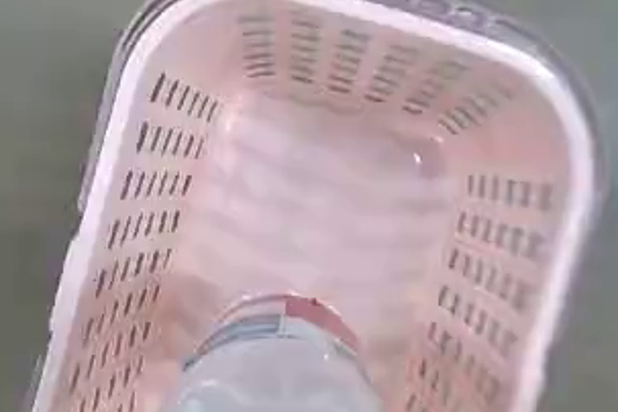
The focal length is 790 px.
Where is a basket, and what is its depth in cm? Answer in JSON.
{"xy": [370, 145], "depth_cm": 47.7}
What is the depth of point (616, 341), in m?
0.48
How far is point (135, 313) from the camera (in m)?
0.43
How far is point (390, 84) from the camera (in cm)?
41.4
